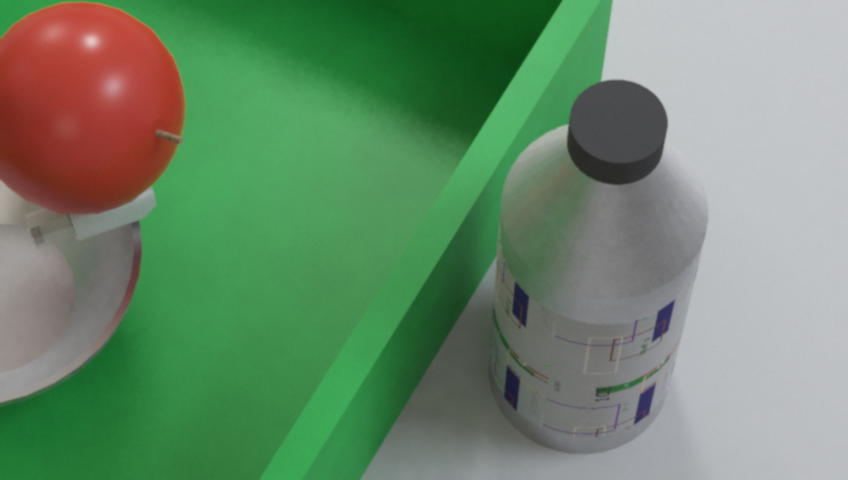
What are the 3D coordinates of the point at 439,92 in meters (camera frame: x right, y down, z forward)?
(0.006, -0.058, 0.908)

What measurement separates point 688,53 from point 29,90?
284 mm

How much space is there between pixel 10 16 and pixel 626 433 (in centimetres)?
30.2

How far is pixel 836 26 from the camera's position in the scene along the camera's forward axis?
92.9 cm

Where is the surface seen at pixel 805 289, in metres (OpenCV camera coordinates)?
(0.144, 0.019, 0.871)

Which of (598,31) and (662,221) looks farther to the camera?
(598,31)

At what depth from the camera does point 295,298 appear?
0.863 metres

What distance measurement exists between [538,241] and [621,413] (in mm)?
106

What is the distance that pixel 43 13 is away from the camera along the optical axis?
0.788m

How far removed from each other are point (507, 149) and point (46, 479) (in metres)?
0.203

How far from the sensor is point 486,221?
0.833 metres

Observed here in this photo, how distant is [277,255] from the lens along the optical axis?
872 millimetres

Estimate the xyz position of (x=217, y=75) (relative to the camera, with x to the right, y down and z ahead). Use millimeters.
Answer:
(-82, -65, 911)

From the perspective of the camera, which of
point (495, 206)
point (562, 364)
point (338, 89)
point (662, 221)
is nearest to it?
point (662, 221)

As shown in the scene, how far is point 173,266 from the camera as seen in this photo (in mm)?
870

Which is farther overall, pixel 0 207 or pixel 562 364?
pixel 0 207

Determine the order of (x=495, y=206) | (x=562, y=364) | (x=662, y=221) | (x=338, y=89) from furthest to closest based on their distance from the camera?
(x=338, y=89), (x=495, y=206), (x=562, y=364), (x=662, y=221)

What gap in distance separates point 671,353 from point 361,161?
0.161 m

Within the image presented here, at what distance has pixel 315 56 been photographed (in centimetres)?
91.6

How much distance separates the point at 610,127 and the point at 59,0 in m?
0.312

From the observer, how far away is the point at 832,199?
2.920 ft

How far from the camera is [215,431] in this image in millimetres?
837
